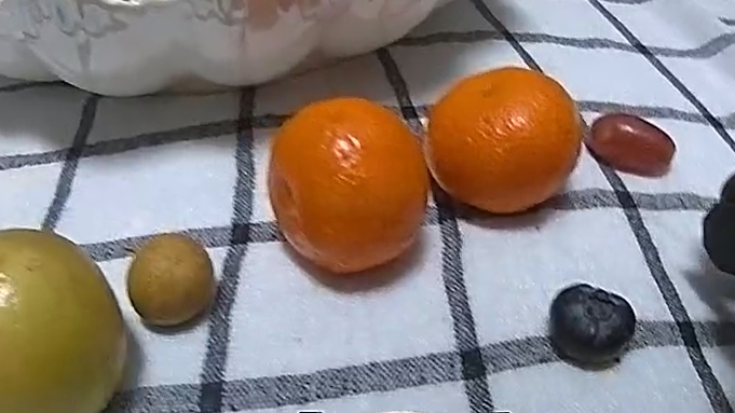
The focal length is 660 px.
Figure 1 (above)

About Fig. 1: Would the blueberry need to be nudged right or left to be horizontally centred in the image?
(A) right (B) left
(B) left
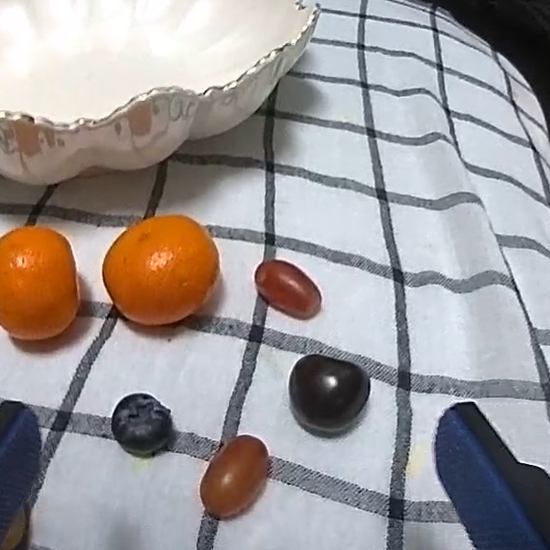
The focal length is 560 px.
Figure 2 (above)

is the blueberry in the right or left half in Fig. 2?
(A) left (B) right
(A) left
